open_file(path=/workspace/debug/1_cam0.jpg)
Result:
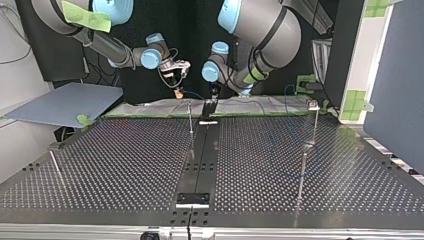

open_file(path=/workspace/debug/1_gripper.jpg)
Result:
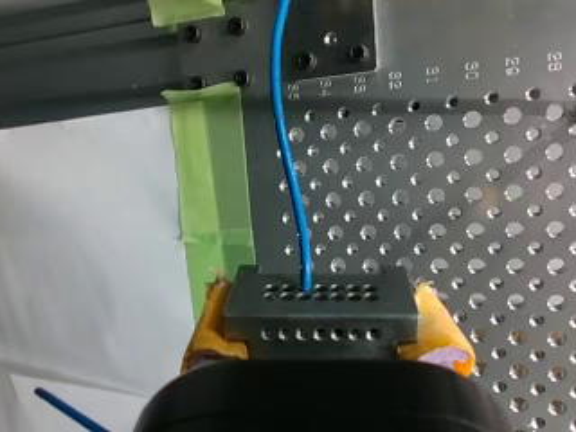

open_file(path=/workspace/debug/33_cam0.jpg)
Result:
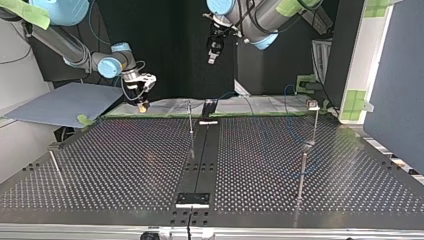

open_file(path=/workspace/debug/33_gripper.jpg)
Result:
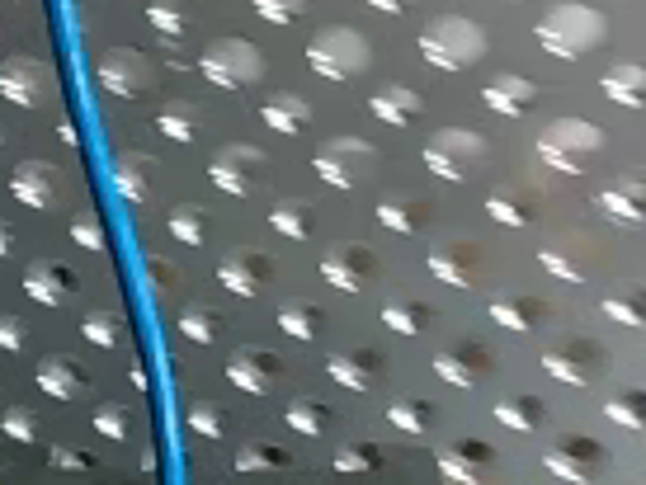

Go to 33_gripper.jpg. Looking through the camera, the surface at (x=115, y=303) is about 27.9 cm away.
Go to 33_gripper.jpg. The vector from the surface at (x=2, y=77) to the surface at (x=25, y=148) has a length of 1.4 cm.
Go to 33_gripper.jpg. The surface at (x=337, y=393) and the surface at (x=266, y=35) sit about 7.0 cm from each other.
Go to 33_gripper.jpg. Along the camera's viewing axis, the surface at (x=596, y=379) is 26.9 cm out.
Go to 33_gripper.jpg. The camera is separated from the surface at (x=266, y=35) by 26.3 cm.
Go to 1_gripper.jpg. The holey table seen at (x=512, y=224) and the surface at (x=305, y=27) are 15.8 cm apart.
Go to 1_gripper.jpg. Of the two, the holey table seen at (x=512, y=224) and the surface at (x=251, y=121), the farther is the surface at (x=251, y=121).
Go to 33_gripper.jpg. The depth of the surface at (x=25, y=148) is 27.4 cm.
